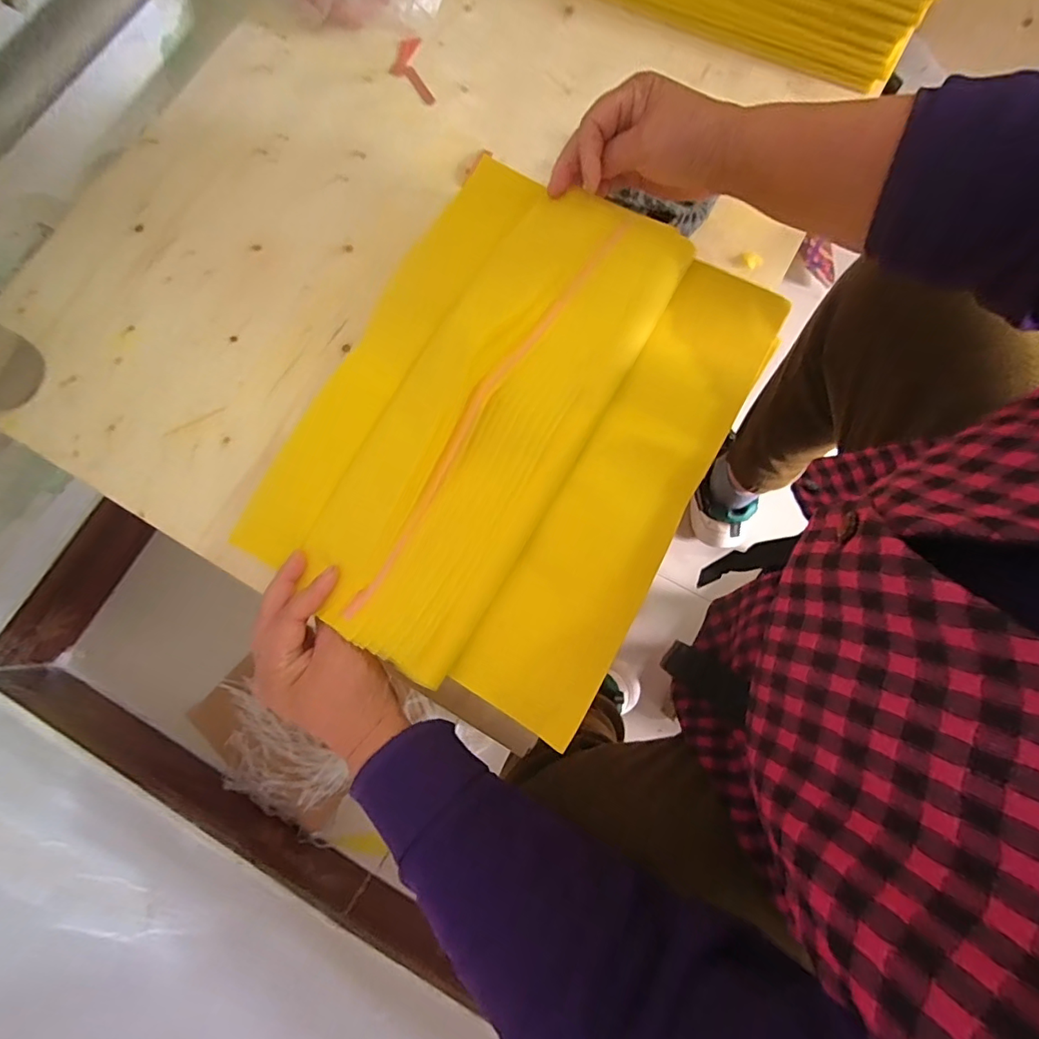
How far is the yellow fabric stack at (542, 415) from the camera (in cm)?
34.3
